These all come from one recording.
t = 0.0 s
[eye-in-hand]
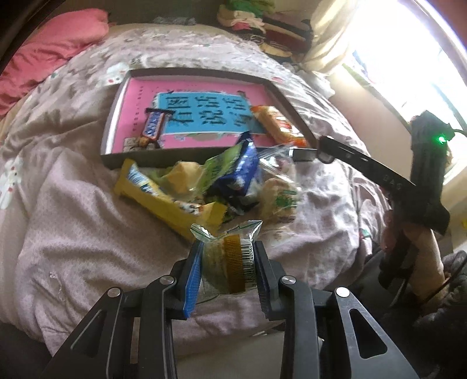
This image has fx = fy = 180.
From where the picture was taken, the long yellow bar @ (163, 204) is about 5in away.
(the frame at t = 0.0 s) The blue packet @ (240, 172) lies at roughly 6in from the camera.
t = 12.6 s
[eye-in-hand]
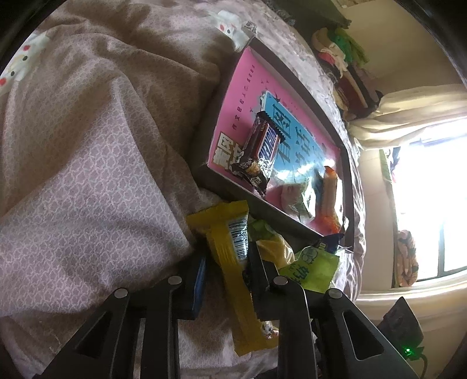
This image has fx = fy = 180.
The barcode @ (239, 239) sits 4in from the camera.
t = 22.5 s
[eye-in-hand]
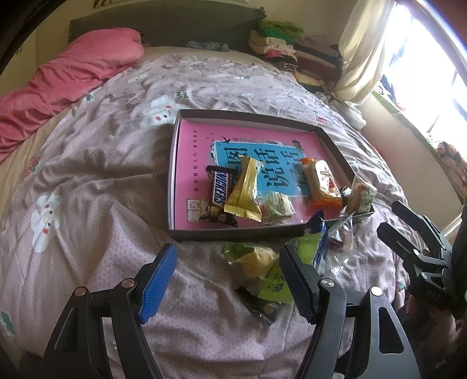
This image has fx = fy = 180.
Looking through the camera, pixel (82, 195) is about 7in away.
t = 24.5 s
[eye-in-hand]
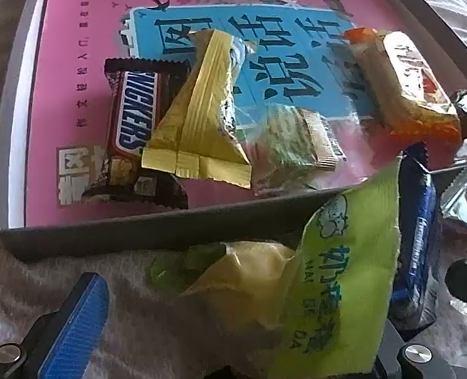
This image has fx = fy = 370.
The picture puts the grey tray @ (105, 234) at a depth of 5in.
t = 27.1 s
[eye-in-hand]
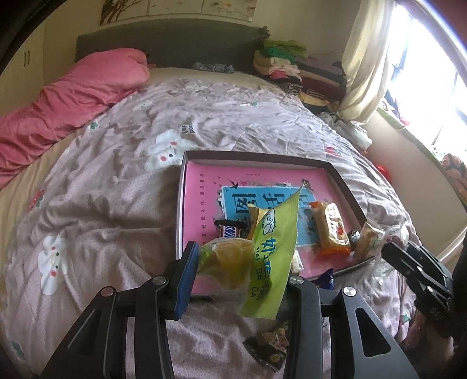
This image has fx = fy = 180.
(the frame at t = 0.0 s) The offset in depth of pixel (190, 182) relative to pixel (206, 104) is -4in.
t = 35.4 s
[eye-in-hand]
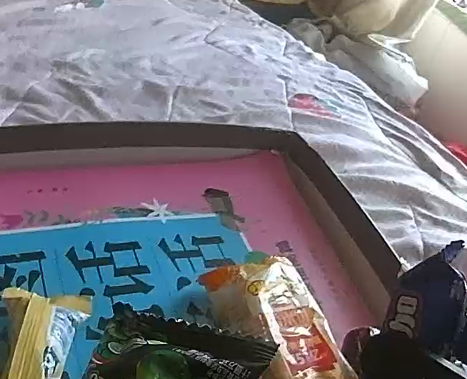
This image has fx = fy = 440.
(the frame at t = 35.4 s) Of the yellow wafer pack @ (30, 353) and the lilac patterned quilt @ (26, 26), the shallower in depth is the yellow wafer pack.
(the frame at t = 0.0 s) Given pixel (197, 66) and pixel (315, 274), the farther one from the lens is pixel (197, 66).
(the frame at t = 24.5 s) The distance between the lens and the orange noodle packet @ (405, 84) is 8in.
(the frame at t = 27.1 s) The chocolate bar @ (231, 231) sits 8in from the camera.
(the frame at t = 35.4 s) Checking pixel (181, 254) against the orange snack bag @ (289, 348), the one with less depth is the orange snack bag @ (289, 348).
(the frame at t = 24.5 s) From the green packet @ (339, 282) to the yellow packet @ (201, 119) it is 3in.
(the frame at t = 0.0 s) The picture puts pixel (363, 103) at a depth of 46in.
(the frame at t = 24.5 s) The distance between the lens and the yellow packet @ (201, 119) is 5in.
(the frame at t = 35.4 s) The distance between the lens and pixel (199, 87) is 17in.
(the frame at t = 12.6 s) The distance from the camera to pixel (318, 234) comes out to 6in.
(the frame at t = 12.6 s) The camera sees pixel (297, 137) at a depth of 9in.
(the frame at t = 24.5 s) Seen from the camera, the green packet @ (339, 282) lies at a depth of 3in.
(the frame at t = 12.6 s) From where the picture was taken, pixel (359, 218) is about 14in away.
